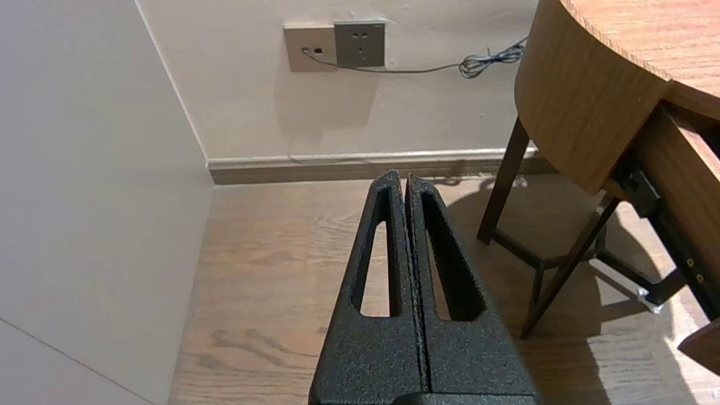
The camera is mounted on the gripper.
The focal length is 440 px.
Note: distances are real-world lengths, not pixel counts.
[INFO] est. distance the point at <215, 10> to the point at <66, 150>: 0.338 m
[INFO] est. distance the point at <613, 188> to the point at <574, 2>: 0.194 m
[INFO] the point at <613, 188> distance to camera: 0.444 m
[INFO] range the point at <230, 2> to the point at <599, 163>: 0.595 m
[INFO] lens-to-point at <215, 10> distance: 0.704 m
